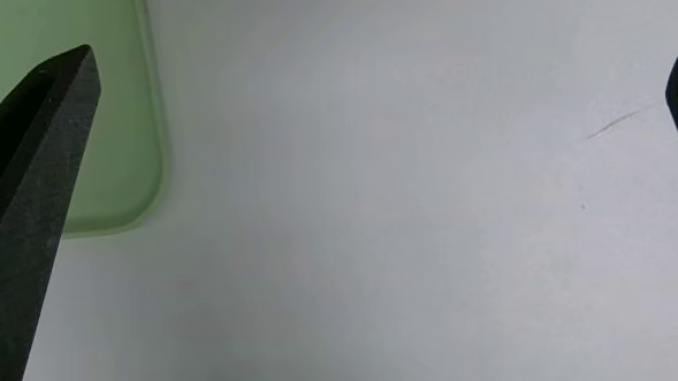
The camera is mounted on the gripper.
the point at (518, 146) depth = 13.2 in
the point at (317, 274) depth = 14.2 in
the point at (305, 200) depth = 13.8 in
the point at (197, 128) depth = 13.7 in
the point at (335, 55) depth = 13.1 in
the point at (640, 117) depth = 12.8 in
